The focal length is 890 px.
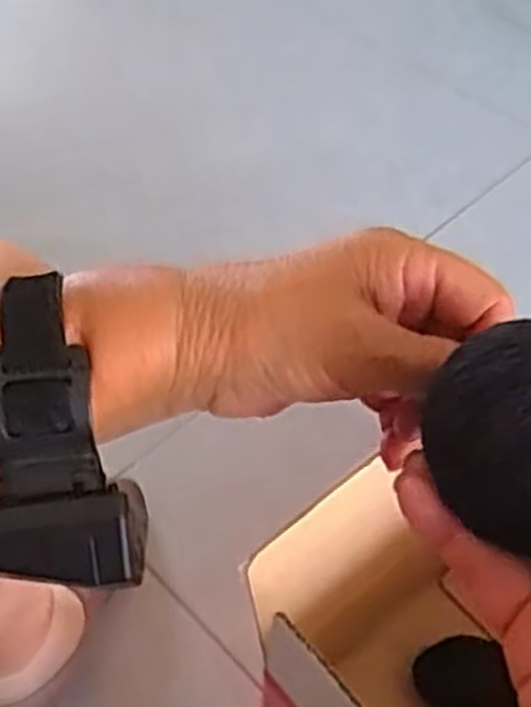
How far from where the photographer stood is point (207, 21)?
1.99m

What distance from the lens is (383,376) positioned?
29.9cm

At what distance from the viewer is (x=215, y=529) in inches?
31.94

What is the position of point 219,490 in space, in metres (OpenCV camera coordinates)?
(-0.042, 0.123, 0.826)

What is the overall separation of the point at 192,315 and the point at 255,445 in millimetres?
537

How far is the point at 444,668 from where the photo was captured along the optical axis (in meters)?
0.70

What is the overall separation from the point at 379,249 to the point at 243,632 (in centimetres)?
52.1

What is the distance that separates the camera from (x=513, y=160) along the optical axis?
1.26 m

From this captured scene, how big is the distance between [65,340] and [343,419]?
0.54 meters

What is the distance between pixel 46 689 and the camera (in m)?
0.69

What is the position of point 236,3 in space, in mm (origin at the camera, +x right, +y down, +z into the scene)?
(-66, -793, 1944)

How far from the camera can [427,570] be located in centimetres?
75.8

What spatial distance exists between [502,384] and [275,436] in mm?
595

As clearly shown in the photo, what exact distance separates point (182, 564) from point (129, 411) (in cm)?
50.7

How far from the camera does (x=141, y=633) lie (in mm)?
775

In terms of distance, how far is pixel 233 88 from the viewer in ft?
6.08

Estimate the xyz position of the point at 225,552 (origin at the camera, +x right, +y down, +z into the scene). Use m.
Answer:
(-0.035, 0.174, 0.800)

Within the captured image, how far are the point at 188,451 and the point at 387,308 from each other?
0.55 metres
